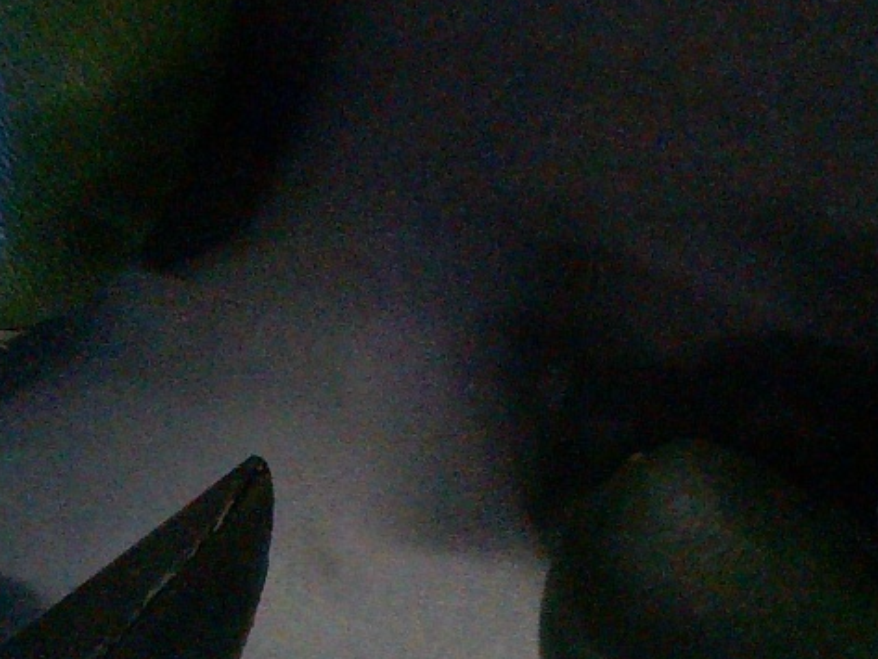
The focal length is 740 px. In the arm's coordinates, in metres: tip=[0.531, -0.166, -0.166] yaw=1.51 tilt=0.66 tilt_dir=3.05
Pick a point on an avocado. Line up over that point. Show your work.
Avocado: pixel (739, 613)
Spot straight below the gripper: (551, 471)
Error right in the image ~ 0.019 m
Error up in the image ~ -0.014 m
Image right, in the arm's axes = (cos(yaw), sin(yaw)) = (cos(1.51), sin(1.51)) = (0.061, 0.998)
Image up, in the arm's axes = (-sin(yaw), cos(yaw)) = (-0.998, 0.061)
Move = error right * image right + error up * image up = 0.019 * (0.061, 0.998) + (-0.014) * (-0.998, 0.061) = (0.015, 0.018) m
New position = tip + move = (0.531, -0.166) + (0.015, 0.018) = (0.546, -0.148) m
Distance to move = sqrt(0.015**2 + 0.018**2) = 0.023 m
Lined up before the move (within 0.02 m)? 0.023 >= 0.02, so no
